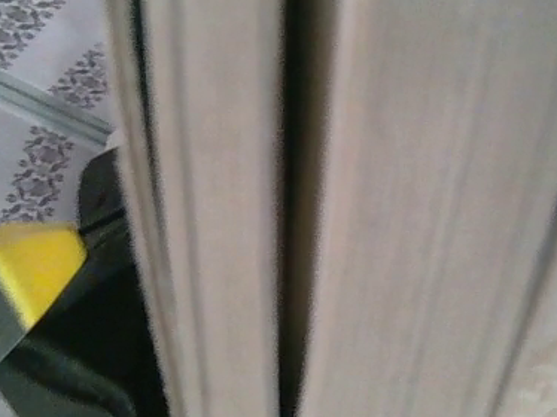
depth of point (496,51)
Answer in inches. Approximately 1.8 inches.
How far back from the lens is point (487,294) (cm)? Approximately 5.3 centimeters.
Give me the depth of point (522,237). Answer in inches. Approximately 2.0 inches.
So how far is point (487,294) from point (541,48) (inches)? Approximately 0.9 inches.
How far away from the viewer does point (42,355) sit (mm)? Approximately 248 millimeters.
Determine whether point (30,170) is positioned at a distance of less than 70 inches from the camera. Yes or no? Yes.
